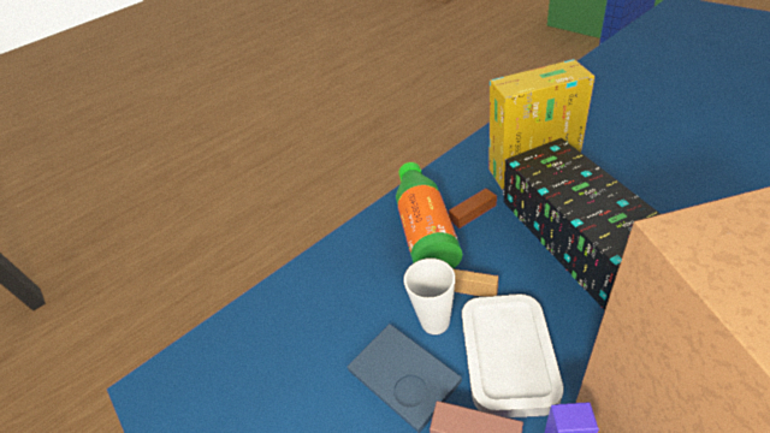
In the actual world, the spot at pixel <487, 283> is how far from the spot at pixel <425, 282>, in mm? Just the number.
67
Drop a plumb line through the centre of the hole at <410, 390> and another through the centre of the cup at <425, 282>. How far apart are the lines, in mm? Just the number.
82
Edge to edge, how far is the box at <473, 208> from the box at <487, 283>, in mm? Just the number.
83
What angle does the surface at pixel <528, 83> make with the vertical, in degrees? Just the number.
90
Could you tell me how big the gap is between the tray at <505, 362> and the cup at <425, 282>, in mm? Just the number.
12
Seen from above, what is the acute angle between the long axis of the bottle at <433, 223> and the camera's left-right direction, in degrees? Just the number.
81
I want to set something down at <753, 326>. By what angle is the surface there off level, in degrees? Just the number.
0
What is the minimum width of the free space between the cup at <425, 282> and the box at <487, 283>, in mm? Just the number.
24
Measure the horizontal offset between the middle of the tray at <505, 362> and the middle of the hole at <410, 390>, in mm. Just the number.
100
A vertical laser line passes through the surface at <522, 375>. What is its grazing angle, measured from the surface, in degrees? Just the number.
90
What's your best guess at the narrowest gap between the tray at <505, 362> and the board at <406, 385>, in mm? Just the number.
8
